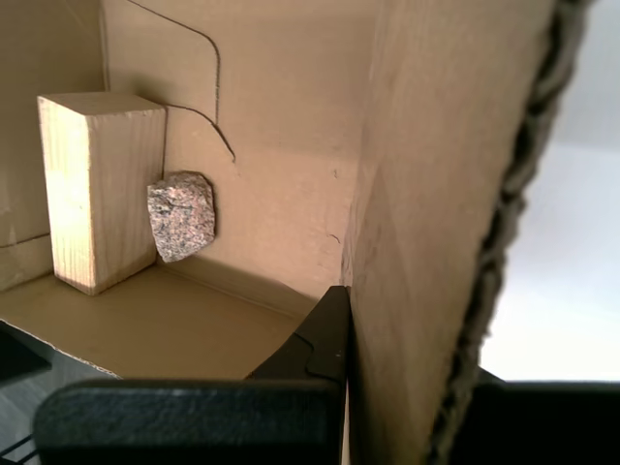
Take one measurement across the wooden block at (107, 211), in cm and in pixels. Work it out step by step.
Physical span ≈ 12.4 cm
Opposite edges: (101, 92), (111, 285)
Apparent span = √((111 − 101)² + (285 − 92)²) = 193 px
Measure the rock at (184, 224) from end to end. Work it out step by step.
Physical span ≈ 5.4 cm
Opposite edges: (176, 174), (189, 255)
Apparent span = √((189 − 176)² + (255 − 174)²) = 82 px
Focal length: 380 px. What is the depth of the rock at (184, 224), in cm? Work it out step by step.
Depth = focal length × physical span / apparent span = 380 × 5.4 / 82 = 25.0 cm
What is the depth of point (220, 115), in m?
0.229
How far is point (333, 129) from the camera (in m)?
0.202
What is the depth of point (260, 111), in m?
0.217
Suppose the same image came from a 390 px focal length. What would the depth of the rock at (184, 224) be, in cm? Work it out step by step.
Depth = focal length × physical span / apparent span = 390 × 5.4 / 82 = 25.7 cm
